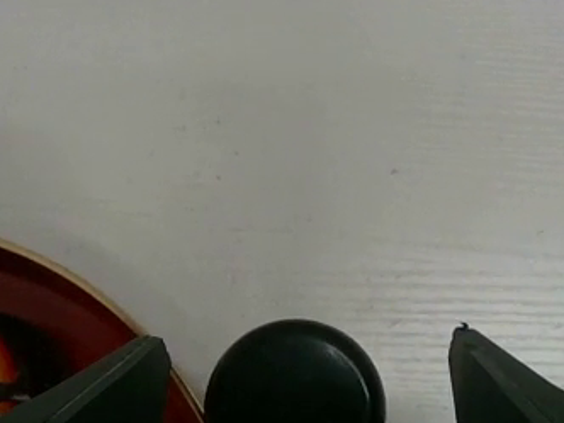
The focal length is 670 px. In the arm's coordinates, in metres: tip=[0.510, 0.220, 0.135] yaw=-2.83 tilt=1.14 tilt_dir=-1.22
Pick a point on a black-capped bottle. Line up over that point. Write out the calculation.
Black-capped bottle: pixel (294, 411)
Where the gripper would land: (307, 350)
Offset right in the image: about -0.003 m
Offset up in the image: about -0.013 m
Image right, in the arm's axes = (cos(yaw), sin(yaw)) = (cos(-2.83), sin(-2.83)) = (-0.952, -0.307)
Image up, in the arm's axes = (-sin(yaw), cos(yaw)) = (0.307, -0.952)
Move = offset right * image right + offset up * image up = -0.003 * (-0.952, -0.307) + (-0.013) * (0.307, -0.952) = (-0.001, 0.013) m
Goal = tip + move = (0.510, 0.220) + (-0.001, 0.013) = (0.509, 0.233) m
Distance to move = sqrt((-0.001)^2 + 0.013^2) = 0.013 m
Lined up before moving (within 0.02 m)? 0.013 < 0.02, so yes
